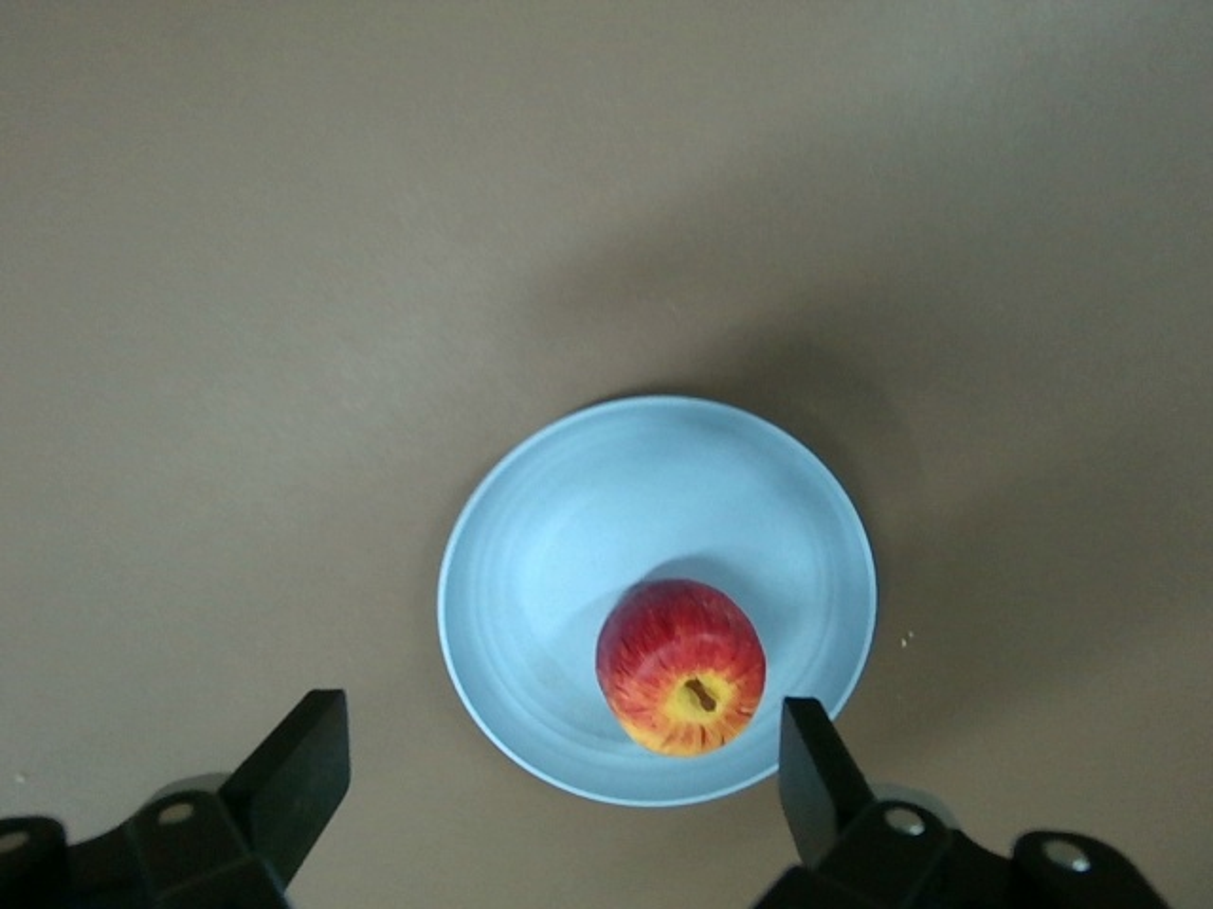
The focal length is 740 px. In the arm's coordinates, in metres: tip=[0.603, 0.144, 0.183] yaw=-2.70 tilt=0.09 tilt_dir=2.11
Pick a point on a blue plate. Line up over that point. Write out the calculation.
Blue plate: pixel (633, 491)
Spot straight below the gripper: (586, 526)
Error right in the image ≈ 0.022 m
Error up in the image ≈ 0.017 m
Image right, in the arm's axes = (cos(yaw), sin(yaw)) = (cos(-2.70), sin(-2.70)) = (-0.904, -0.427)
Image up, in the arm's axes = (-sin(yaw), cos(yaw)) = (0.427, -0.904)
Move = error right × image right + error up × image up = 0.022 × (-0.904, -0.427) + 0.017 × (0.427, -0.904) = (-0.013, -0.025) m
Target = tip + move = (0.603, 0.144) + (-0.013, -0.025) = (0.590, 0.119) m
Length of the move = √((-0.013)² + (-0.025)²) = 0.028 m
Lined up before moving (within 0.02 m)? 0.028 ≥ 0.02, so no
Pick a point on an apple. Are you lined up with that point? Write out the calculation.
Apple: pixel (679, 661)
Spot straight below the gripper: (586, 526)
Error right in the image ≈ 0.038 m
Error up in the image ≈ -0.042 m
Image right, in the arm's axes = (cos(yaw), sin(yaw)) = (cos(-2.70), sin(-2.70)) = (-0.904, -0.427)
Image up, in the arm's axes = (-sin(yaw), cos(yaw)) = (0.427, -0.904)
Move = error right × image right + error up × image up = 0.038 × (-0.904, -0.427) + (-0.042) × (0.427, -0.904) = (-0.052, 0.022) m
Target = tip + move = (0.603, 0.144) + (-0.052, 0.022) = (0.551, 0.166) m
Length of the move = √((-0.052)² + 0.022²) = 0.056 m
Lined up (within 0.02 m)? 0.056 ≥ 0.02, so no
